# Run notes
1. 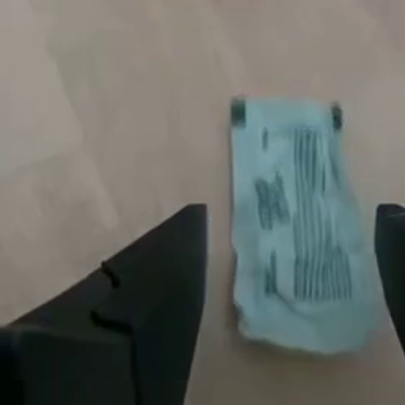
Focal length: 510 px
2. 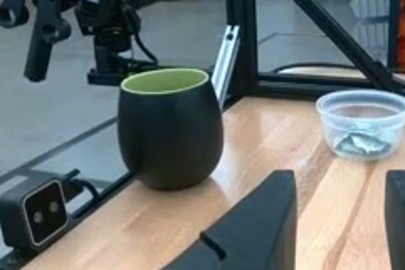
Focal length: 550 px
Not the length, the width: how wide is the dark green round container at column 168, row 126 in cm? Just about 9.3 cm.
